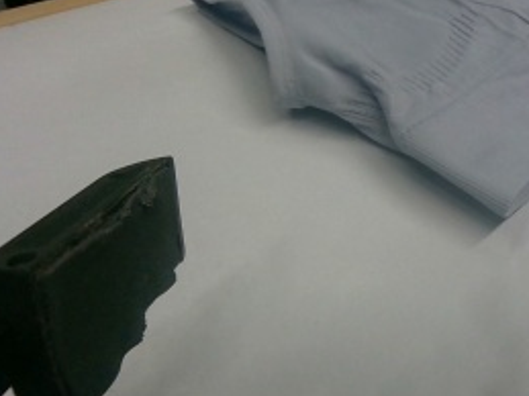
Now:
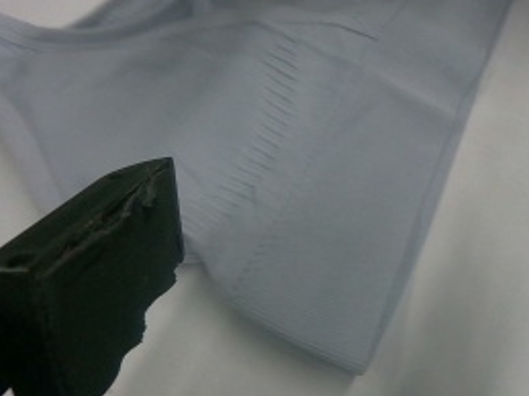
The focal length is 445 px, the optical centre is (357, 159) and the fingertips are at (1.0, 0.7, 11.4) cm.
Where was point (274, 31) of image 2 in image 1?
[461, 4]
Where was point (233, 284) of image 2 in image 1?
[407, 129]
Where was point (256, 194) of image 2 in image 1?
[432, 89]
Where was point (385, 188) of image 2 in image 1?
out of view
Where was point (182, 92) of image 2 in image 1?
[383, 23]
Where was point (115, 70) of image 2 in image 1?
out of view
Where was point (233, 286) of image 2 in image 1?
[407, 129]
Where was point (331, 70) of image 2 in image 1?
[502, 38]
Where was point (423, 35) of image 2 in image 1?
out of view
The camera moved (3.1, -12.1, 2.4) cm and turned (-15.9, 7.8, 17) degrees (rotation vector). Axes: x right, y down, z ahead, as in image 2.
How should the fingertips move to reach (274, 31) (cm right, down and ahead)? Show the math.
Same point in image 1: (461, 4)
Lens distortion: small
Without the rotation = (461, 4) rotated by (15.9, -7.8, -17) degrees = (334, -167)
Parallax in y = -167 - 31 = -198 px
Pixels from centre = -167 - 159 = -326 px
Depth = (focal length * move down - pixels from centre * move ahead) / parallax = (445 * (-12.1) - (-326) * 2.4) / (-198) = (-5384.5 - (-782.4)) / (-198) = -4602.1 / (-198) = 23.2 cm
Right of the camera = (x - centre x) * depth / focal length = (274 - 357) * 23.2 / 445 = -4.3 cm
Down from the camera = (y - centre y) * depth / focal length = (31 - 159) * 23.2 / 445 = -6.7 cm
Offset = (right, down, depth) - fingertips = (-4.3, -6.7, 23.2) - (1.0, 0.7, 11.4) = (-5.3, -7.4, 11.8) cm
Would the fingertips close on that exact spot? no
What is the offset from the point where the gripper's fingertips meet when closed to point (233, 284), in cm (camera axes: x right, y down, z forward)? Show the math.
Same point in image 1: (407, 129)
Lens distortion: small
Without the rotation = (407, 129) rotated by (15.9, -7.8, -17) degrees = (317, -4)
Parallax in y = -4 - 284 = -288 px
Pixels from centre = -4 - 159 = -163 px
Depth = (focal length * move down - pixels from centre * move ahead) / parallax = (445 * (-12.1) - (-163) * 2.4) / (-288) = (-5384.5 - (-391.2)) / (-288) = -4993.3 / (-288) = 17.3 cm
Right of the camera = (x - centre x) * depth / focal length = (233 - 357) * 17.3 / 445 = -4.8 cm
Down from the camera = (y - centre y) * depth / focal length = (284 - 159) * 17.3 / 445 = 4.9 cm
Offset = (right, down, depth) - fingertips = (-4.8, 4.9, 17.3) - (1.0, 0.7, 11.4) = (-5.8, 4.2, 5.9) cm
Would the fingertips close on that exact spot? no
